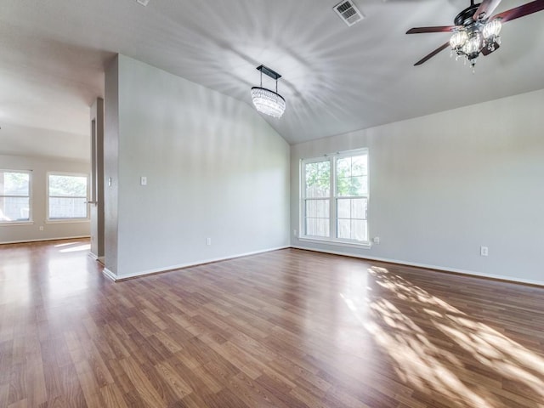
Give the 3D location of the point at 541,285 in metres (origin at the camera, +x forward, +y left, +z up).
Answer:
(3.06, -3.47, -1.05)

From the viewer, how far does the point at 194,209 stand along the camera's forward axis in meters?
4.08

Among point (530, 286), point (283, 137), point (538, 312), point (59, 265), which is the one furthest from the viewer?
point (283, 137)

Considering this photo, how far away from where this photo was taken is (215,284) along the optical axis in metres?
3.15

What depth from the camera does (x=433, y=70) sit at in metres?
3.19

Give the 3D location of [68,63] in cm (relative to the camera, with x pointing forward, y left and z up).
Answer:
(339, 290, 201)

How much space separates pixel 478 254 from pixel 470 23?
3073 mm

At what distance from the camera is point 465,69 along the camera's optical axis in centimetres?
307

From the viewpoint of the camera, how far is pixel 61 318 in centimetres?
220

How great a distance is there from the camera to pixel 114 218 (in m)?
3.39

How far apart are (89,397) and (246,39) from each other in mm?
3529

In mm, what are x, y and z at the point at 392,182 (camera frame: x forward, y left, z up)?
(4328, -2191, 395)

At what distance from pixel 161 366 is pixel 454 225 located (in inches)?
166

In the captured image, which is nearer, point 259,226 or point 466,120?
point 466,120

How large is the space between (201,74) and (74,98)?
2740mm

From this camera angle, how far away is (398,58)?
9.97 ft

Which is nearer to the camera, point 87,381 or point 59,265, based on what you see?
point 87,381

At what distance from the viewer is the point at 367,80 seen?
3.54 meters

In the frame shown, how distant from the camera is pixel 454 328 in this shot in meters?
2.03

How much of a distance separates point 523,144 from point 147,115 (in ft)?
17.4

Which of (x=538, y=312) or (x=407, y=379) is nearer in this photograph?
(x=407, y=379)

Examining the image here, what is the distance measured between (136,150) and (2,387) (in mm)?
2793

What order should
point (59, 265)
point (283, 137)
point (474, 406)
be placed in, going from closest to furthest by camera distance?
point (474, 406) → point (59, 265) → point (283, 137)
